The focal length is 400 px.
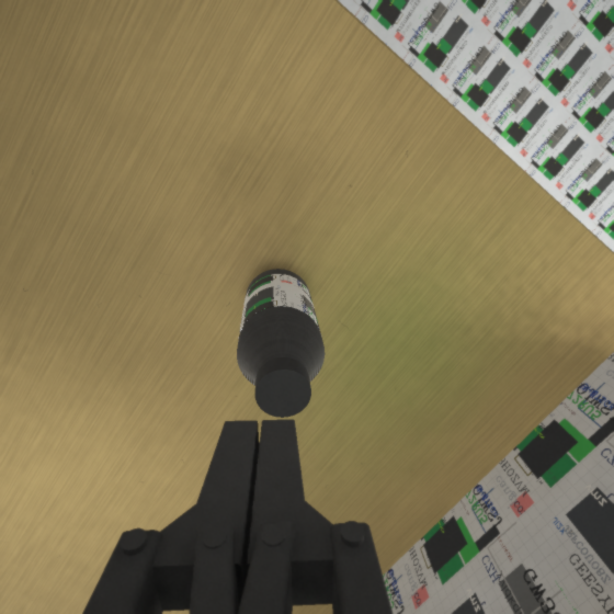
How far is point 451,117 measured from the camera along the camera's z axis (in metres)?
0.30

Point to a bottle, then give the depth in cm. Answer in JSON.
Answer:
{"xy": [280, 342], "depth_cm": 22.7}

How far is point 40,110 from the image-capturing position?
27.4cm

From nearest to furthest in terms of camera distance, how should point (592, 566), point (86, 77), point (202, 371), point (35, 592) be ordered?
point (86, 77) → point (202, 371) → point (35, 592) → point (592, 566)

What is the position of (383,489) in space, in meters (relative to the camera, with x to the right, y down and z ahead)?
(0.082, 0.198, 0.433)

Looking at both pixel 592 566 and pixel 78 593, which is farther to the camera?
pixel 592 566

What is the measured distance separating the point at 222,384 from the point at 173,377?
43mm

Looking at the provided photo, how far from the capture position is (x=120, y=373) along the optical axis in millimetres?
354

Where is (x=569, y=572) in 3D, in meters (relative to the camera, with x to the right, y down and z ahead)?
(0.332, 0.336, 0.505)

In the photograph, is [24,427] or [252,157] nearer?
[252,157]

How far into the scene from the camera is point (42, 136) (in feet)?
0.92

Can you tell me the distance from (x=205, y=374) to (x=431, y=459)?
0.25 meters

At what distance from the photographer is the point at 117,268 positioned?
31.9 centimetres

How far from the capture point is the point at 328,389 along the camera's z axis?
0.38 metres

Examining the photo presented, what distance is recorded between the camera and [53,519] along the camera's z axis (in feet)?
1.34

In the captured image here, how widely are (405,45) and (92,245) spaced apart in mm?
975

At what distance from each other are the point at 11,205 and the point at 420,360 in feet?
1.17

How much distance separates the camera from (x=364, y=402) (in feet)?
1.27
